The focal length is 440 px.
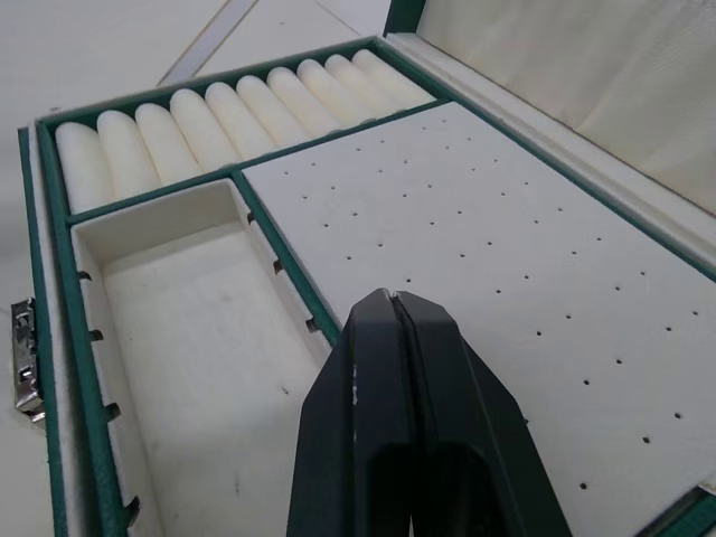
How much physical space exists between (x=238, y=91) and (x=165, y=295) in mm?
99

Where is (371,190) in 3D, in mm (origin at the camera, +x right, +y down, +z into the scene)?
(5, -24, 137)

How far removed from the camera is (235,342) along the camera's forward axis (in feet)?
0.39

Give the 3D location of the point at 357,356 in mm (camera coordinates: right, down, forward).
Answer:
(0, 13, 67)

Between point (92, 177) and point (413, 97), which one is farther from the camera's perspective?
point (413, 97)

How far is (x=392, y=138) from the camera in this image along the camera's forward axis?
155 mm

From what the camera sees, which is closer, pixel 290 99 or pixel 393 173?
pixel 393 173

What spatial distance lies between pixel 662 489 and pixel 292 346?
0.286ft

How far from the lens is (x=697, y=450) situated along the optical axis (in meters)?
0.09

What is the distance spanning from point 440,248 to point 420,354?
0.06 m

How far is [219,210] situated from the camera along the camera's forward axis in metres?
0.14

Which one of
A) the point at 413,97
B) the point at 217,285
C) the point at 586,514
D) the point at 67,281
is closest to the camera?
the point at 586,514

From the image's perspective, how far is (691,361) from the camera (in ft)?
0.34

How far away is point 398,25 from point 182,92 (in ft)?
0.36

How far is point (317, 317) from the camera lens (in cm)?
10.6

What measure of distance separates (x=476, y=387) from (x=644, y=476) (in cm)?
5.3

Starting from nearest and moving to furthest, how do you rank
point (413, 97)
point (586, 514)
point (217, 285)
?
point (586, 514) → point (217, 285) → point (413, 97)

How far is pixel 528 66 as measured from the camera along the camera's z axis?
173 mm

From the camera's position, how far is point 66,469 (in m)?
0.08

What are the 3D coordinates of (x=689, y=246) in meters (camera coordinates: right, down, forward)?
(0.092, -0.006, 0.120)

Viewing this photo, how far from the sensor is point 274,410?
0.11 m

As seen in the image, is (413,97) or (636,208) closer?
(636,208)

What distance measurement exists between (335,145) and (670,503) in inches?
5.12
